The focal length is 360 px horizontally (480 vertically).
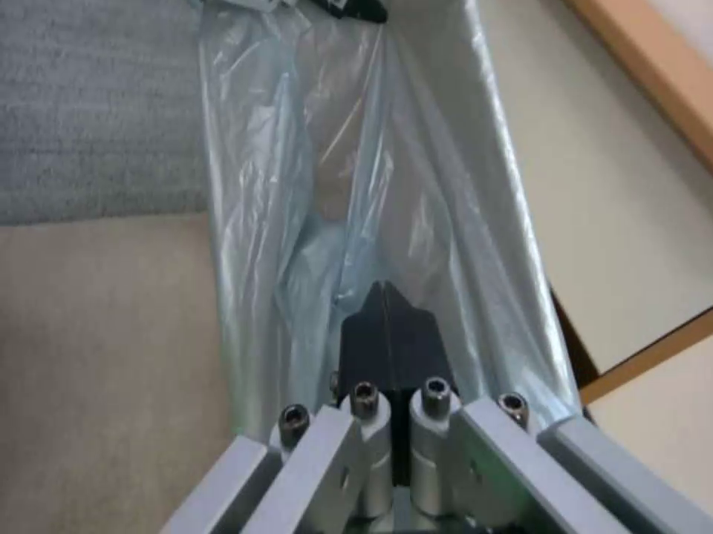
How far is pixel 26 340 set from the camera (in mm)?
371

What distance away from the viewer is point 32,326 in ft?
1.240

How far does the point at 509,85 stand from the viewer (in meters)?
0.422

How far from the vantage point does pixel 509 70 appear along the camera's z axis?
1.377 feet

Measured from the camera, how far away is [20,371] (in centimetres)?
35.7

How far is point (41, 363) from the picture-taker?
0.369 metres
